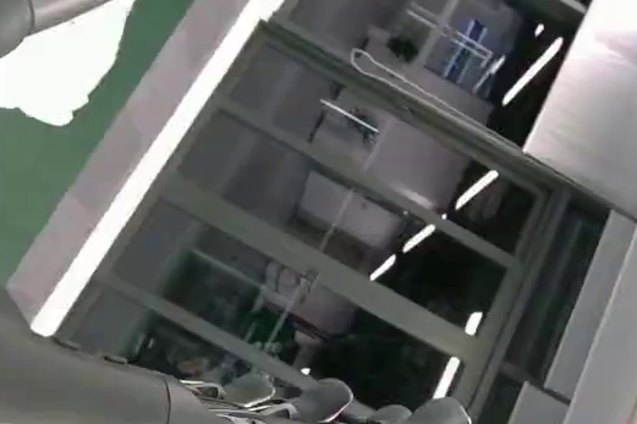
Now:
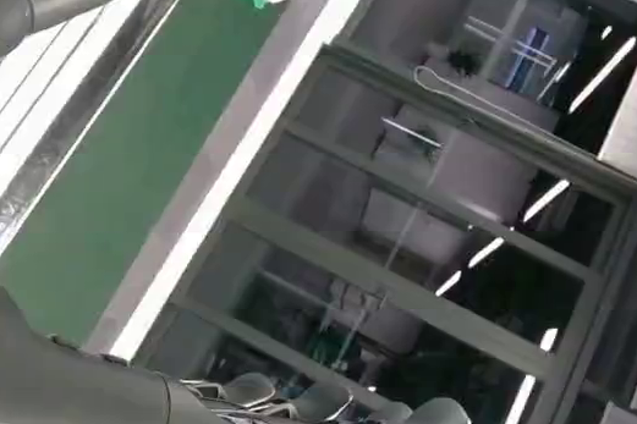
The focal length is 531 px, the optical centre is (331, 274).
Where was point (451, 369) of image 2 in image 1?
[382, 351]
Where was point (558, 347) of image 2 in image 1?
[480, 331]
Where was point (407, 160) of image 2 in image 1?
[345, 144]
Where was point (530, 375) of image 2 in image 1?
[454, 357]
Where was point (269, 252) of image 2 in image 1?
[202, 231]
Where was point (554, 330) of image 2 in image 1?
[478, 314]
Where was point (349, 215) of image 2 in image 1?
[284, 197]
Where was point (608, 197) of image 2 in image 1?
[532, 188]
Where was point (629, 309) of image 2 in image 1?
[546, 296]
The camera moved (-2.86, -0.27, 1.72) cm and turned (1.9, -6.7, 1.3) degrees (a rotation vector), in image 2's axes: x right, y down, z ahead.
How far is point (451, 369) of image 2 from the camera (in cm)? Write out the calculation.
Same point in image 1: (382, 351)
Lens distortion: small
Corrected for the turn = (382, 351) rotated by (-1.9, 6.7, -1.3) degrees = (448, 369)
Disparity in x = 448 − 451 = -3 px, too small to triangulate
Estimated depth ≈ 332.8 cm
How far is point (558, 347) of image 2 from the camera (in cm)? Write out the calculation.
Same point in image 1: (480, 331)
Lens distortion: small
Corrected for the turn = (480, 331) rotated by (-1.9, 6.7, -1.3) degrees = (552, 347)
Disparity in x = 552 − 558 = -6 px, too small to triangulate
Estimated depth ≈ 332.7 cm
